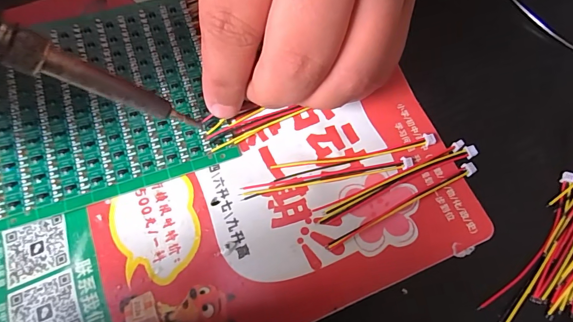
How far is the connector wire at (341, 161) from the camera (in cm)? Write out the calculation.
Edges: (274, 168), (436, 135)
Physical size ≈ 7.2 cm
Apparent size = √((436 - 274)² + (168 - 135)²) = 165 px
Focal length ≈ 360 px
Distance from the camera = focal length · physical size / apparent size = 360 · 7.2 / 165 = 15.7 cm
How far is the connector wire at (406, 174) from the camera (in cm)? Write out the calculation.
Edges: (322, 212), (474, 146)
Physical size ≈ 7.0 cm
Apparent size = √((474 - 322)² + (212 - 146)²) = 166 px
Distance from the camera = focal length · physical size / apparent size = 360 · 7.0 / 166 = 15.2 cm
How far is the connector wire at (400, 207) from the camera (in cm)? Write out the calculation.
Edges: (330, 250), (474, 166)
Physical size ≈ 6.9 cm
Apparent size = √((474 - 330)² + (250 - 166)²) = 167 px
Distance from the camera = focal length · physical size / apparent size = 360 · 6.9 / 167 = 14.9 cm
